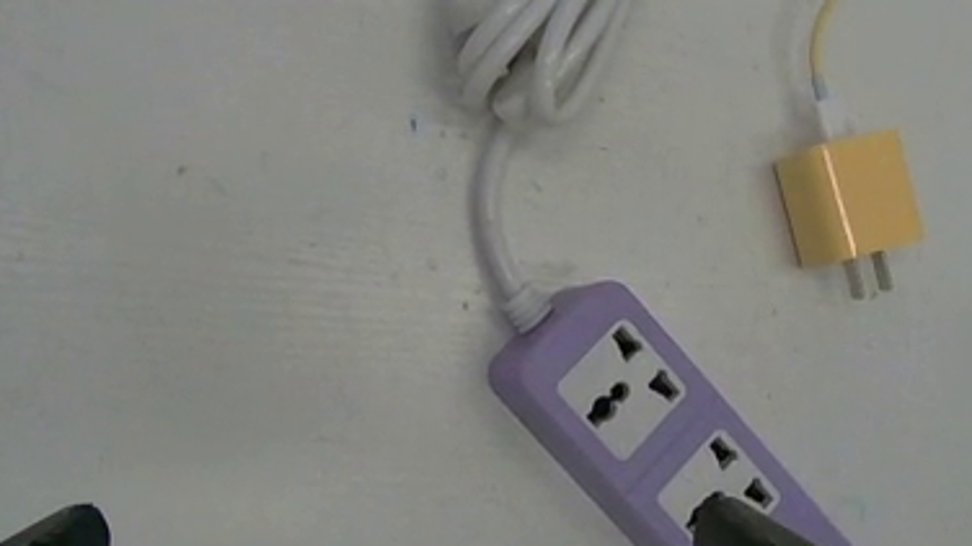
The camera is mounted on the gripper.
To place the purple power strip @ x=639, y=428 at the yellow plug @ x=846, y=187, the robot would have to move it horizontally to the right in the image.
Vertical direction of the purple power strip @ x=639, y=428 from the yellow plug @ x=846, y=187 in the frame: down
